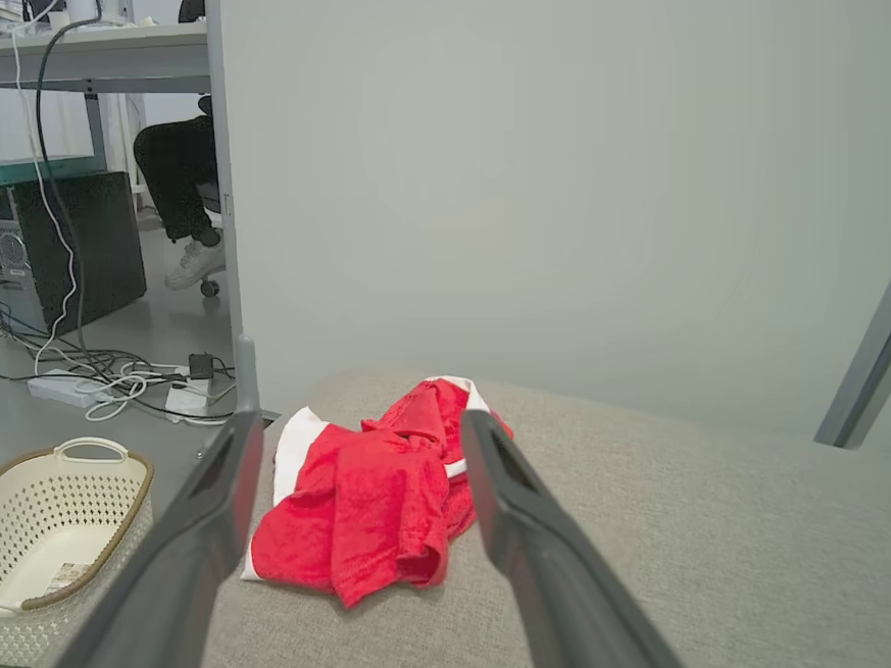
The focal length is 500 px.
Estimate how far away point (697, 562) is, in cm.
31.1
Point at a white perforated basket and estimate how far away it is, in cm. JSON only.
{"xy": [53, 513], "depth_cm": 84.8}
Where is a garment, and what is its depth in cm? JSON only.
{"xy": [171, 144], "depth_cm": 176.6}
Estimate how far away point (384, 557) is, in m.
0.290
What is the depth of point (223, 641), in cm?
27.3
